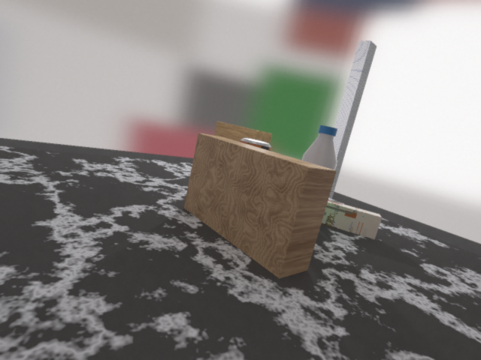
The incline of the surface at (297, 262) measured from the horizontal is 90 degrees.
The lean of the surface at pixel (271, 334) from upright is 90 degrees.
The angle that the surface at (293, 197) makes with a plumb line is 0 degrees.
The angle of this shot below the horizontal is 11 degrees.
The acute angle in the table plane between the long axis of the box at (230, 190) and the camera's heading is 42 degrees.
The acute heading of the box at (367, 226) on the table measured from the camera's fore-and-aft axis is 75 degrees.
